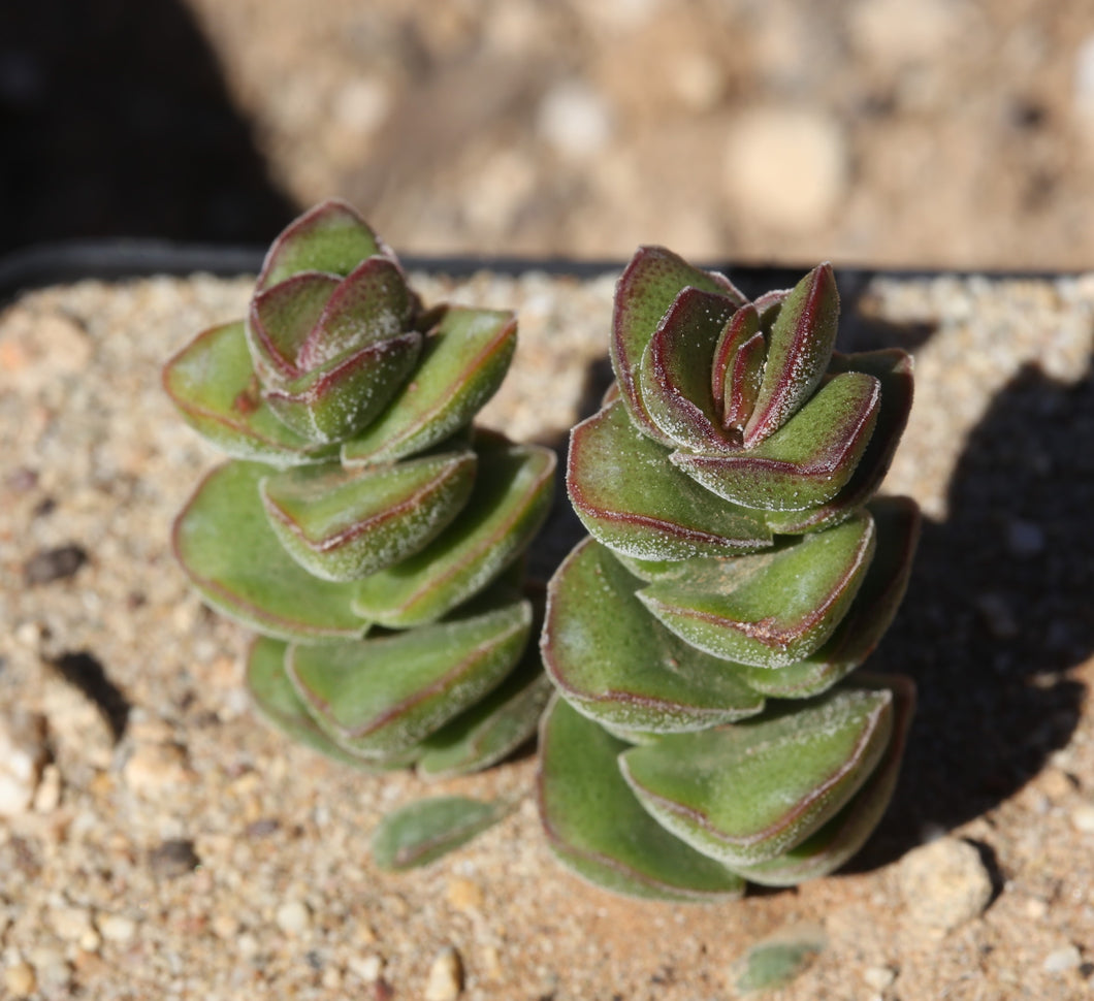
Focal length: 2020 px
Please report the distance between the lens and the small pebble at (944, 883). Report lengths in centimetres. No need to be exact. Reply in plain English.
Answer: Somewhere near 16cm.
In terms of distance to the camera, which is greater: the green succulent leaf at (762, 774) or the surface at (435, 278)? Reply in plain English.
Answer: The surface at (435, 278) is deeper.
Let me know whether the surface at (492, 522) is farther from the camera than 7cm.
Answer: Yes.
